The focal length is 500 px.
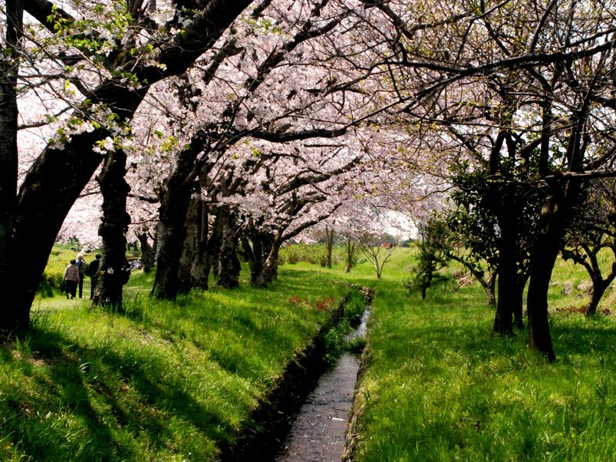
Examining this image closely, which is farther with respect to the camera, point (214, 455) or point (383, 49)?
point (383, 49)

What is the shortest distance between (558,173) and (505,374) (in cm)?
298

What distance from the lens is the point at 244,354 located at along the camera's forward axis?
9280mm

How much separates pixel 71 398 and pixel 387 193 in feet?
25.9

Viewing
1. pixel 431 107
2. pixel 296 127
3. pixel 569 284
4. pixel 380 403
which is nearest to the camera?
pixel 431 107

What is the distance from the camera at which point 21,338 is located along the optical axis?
6.09m

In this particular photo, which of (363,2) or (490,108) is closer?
(363,2)

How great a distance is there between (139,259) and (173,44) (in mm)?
49565

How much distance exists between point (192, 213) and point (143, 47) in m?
9.68

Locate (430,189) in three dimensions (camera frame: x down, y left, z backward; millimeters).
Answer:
(-1732, -5191, -20995)

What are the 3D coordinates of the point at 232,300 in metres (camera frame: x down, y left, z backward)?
(1.98, 2.14, -14.38)

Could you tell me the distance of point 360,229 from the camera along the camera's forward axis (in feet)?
118

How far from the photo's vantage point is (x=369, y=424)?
6323 millimetres

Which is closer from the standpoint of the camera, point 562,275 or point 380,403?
point 380,403

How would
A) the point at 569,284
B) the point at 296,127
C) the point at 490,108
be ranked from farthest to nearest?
the point at 569,284 → the point at 296,127 → the point at 490,108

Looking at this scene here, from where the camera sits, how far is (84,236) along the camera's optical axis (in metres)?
40.9

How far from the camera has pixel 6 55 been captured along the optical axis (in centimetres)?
523

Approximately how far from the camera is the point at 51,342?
6.21m

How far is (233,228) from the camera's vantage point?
67.2 feet

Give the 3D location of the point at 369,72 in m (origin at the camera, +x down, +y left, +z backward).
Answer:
(-1.62, -0.63, -5.10)

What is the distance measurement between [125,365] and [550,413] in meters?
5.06

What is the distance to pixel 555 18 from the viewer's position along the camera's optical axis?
187 inches

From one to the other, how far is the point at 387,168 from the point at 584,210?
5669 mm
